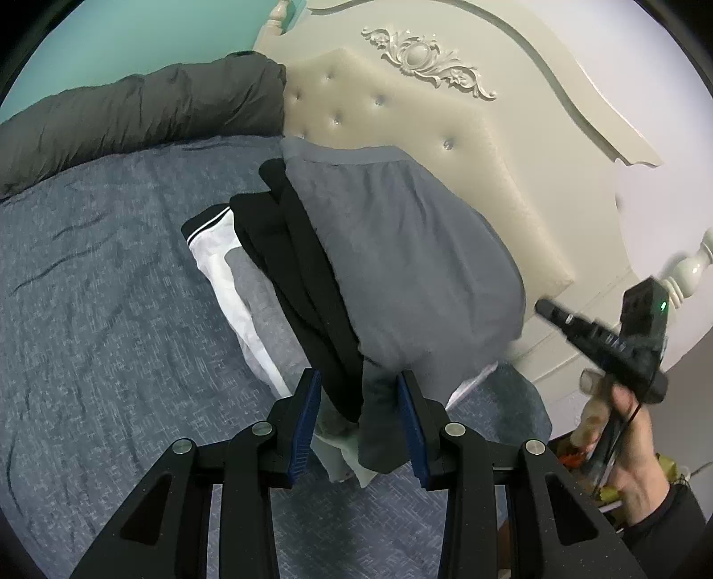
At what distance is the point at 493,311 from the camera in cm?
17.9

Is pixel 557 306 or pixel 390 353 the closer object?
pixel 390 353

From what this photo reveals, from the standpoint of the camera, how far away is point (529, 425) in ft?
1.344

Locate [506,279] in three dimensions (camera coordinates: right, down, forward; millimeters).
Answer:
(123, -21, 206)

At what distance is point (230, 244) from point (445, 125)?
0.442m

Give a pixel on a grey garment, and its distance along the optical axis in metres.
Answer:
(401, 249), 0.168 metres

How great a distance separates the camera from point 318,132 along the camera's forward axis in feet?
2.064

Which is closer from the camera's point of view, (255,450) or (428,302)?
(255,450)

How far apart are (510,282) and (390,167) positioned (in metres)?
0.148

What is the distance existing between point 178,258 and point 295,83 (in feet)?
2.080

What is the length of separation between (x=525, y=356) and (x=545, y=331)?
78 millimetres

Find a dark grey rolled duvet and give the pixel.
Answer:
(133,115)

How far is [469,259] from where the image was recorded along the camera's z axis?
193 mm

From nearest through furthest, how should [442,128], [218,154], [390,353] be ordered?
1. [390,353]
2. [442,128]
3. [218,154]

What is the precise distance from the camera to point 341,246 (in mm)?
153

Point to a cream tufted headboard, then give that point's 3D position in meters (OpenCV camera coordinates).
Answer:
[445,147], at (0.167, -0.303, 0.450)

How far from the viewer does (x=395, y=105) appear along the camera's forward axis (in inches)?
18.62

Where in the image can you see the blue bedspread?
(89, 311)

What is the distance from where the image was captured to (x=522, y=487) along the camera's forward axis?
0.174 ft

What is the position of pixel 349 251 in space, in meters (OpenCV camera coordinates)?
(-0.005, -0.030, 0.152)

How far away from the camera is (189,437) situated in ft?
0.798
